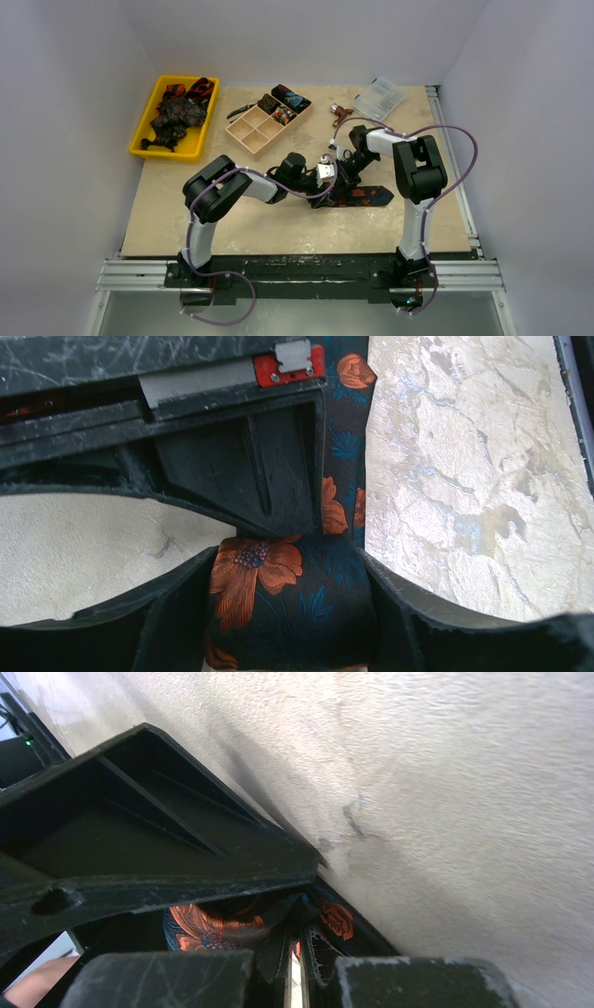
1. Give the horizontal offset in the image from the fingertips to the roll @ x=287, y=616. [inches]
right: 0.1 inches
